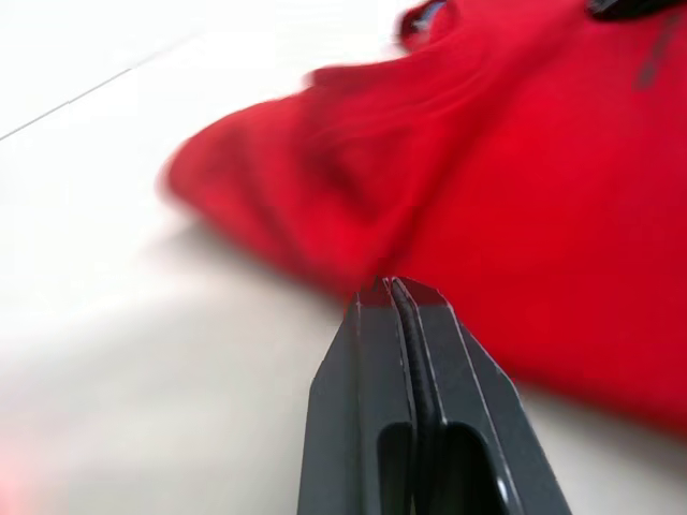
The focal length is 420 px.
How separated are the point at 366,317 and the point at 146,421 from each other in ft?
0.191

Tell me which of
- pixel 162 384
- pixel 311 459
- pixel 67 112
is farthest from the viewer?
pixel 67 112

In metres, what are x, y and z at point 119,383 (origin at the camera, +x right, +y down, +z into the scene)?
(-0.053, 0.030, 0.099)

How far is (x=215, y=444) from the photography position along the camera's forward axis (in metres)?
0.087

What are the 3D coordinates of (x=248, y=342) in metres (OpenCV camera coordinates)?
(-0.023, 0.021, 0.101)

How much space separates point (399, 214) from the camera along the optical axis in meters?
0.105

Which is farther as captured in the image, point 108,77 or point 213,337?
point 108,77

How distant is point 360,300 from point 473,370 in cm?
2.3

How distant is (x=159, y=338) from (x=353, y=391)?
64 millimetres

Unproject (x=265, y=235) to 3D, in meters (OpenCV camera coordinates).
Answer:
(-0.019, -0.005, 0.106)

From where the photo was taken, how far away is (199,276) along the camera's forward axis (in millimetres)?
116

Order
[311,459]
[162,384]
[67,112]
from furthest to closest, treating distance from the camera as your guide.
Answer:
[67,112]
[162,384]
[311,459]

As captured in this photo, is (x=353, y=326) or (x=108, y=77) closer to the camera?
(x=353, y=326)

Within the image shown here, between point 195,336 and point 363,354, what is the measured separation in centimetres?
5.6

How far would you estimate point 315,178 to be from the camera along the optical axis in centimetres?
11.0

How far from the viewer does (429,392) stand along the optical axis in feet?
0.197

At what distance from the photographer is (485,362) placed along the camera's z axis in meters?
0.065

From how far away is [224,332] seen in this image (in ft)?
0.341

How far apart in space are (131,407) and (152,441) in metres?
0.011

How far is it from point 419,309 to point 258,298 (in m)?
0.049

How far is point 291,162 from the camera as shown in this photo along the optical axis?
112mm

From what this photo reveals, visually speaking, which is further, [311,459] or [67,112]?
[67,112]

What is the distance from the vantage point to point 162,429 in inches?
3.57
